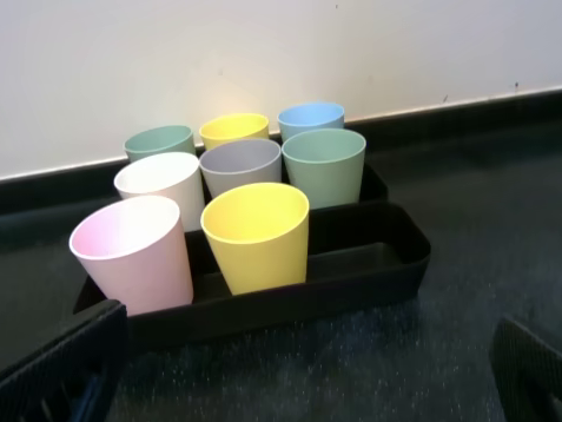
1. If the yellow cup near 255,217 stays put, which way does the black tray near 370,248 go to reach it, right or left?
left
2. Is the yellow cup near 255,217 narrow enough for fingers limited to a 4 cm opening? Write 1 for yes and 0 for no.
0
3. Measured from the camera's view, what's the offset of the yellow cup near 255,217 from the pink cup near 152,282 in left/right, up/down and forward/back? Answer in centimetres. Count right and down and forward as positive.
6.7, -4.5, 5.4
